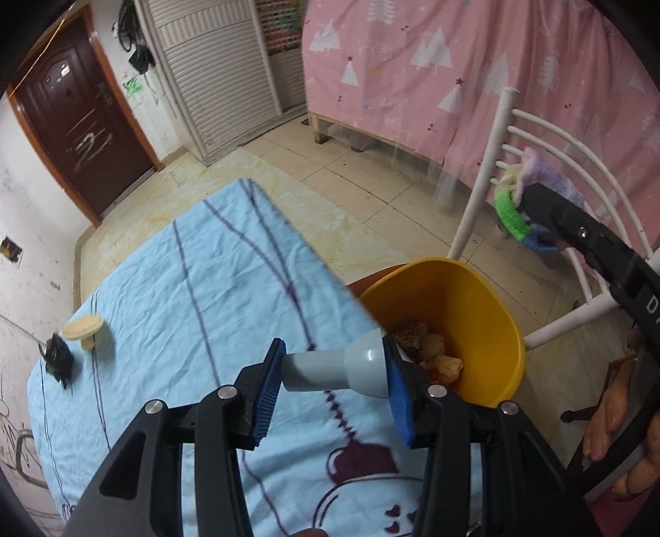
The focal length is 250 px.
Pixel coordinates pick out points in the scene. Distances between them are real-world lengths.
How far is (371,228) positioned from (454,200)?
1.479 ft

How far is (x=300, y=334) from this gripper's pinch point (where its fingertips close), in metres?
0.060

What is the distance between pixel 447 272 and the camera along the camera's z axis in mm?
340

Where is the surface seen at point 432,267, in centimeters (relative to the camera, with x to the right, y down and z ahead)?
(14.3, -2.0, 33.9)

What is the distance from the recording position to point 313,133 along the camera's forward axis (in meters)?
1.697

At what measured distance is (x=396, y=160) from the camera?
1.183 m

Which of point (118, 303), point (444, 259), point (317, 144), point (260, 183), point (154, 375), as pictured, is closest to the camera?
point (154, 375)

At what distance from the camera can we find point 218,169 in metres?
1.622

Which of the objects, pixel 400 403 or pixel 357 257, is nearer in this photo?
pixel 400 403

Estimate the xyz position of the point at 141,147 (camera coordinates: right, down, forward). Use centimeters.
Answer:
(-171.2, -121.2, 156.2)

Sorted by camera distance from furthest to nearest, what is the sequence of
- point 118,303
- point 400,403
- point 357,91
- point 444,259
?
point 357,91 > point 444,259 > point 118,303 > point 400,403

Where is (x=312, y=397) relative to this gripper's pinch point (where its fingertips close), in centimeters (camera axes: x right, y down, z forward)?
(-1.2, 4.4, 2.8)

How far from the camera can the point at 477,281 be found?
31.0cm

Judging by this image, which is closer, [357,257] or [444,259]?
[444,259]

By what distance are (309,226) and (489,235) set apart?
36.29 inches

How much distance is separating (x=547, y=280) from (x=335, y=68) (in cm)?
157.6

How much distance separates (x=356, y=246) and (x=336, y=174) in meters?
0.559

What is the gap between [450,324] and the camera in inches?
16.23

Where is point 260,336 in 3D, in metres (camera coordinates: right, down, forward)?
(-0.054, 0.042, 0.187)

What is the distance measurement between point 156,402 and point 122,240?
6.795 ft

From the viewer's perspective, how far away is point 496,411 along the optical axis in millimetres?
66

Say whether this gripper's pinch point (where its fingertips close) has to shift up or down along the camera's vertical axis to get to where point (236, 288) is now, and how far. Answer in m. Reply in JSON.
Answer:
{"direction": "up", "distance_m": 0.029}

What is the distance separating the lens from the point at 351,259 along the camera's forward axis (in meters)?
1.114

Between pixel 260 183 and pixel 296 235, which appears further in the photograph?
pixel 260 183

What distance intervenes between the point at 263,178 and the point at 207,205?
4.486 ft

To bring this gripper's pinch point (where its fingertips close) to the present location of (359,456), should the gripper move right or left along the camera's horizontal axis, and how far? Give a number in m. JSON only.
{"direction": "right", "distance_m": 0.018}

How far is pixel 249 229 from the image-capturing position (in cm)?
23.7
